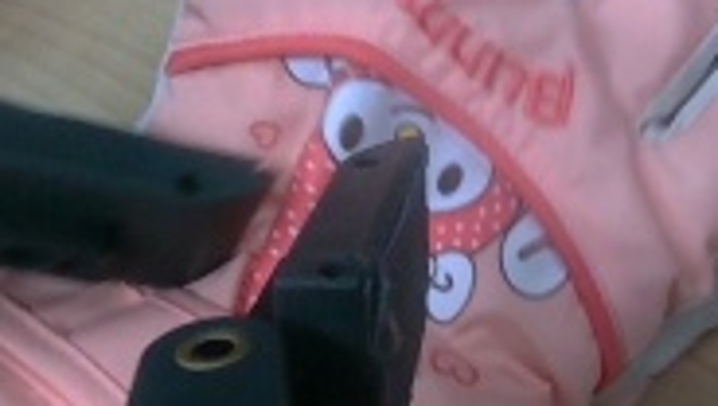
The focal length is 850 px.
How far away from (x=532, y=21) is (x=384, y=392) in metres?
0.057

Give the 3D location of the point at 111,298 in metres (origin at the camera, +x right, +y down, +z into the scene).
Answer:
(-0.032, 0.013, 0.120)

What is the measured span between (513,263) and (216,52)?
59 millimetres

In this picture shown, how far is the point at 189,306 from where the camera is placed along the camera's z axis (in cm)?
12.4

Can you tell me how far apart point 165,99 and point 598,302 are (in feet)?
0.246

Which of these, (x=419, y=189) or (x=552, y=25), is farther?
(x=552, y=25)

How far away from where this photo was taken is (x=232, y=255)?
11.9cm

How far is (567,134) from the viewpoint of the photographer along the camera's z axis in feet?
0.333

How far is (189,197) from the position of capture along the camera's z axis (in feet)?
0.366

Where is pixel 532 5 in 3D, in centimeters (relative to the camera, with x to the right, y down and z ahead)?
(2.3, -2.6, 11.0)

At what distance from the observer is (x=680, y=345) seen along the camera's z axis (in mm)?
155

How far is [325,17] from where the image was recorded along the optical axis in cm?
10.9

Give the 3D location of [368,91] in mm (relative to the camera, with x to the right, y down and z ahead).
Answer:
(2, -14, 104)

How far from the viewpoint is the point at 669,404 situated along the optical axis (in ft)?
0.531

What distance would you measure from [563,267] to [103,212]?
57 mm

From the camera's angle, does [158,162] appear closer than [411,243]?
No

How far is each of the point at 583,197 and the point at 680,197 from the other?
16mm

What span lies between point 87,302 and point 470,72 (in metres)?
0.056

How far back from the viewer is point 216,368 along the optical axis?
6.7 cm

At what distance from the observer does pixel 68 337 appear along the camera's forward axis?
0.356 feet
